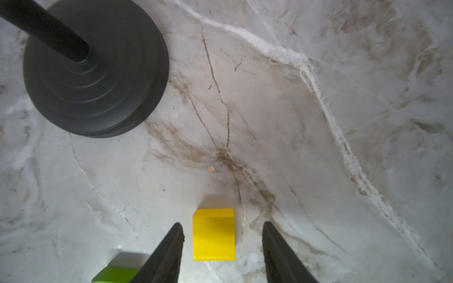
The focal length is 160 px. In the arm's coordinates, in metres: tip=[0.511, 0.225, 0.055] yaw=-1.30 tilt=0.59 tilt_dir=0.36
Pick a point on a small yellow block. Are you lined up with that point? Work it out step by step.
Small yellow block: at (213, 235)
Spot straight below the gripper: (222, 219)
Gap right in the image ≈ -0.006 m
Gap up in the image ≈ -0.010 m
Image right, in the arm's axes = (cos(yaw), sin(yaw)) = (cos(-1.30), sin(-1.30)) = (0.267, -0.964)
Image up, in the arm's axes = (-sin(yaw), cos(yaw)) = (0.964, 0.267)
Move = gap right × image right + gap up × image up = -0.006 × (0.267, -0.964) + (-0.010) × (0.964, 0.267) = (-0.011, 0.003) m
New position = tip + move = (0.511, 0.225) + (-0.011, 0.003) = (0.500, 0.228) m
Distance to move = √((-0.011)² + 0.003²) = 0.011 m
Lined up (within 0.02 m)? 0.011 < 0.02, so yes
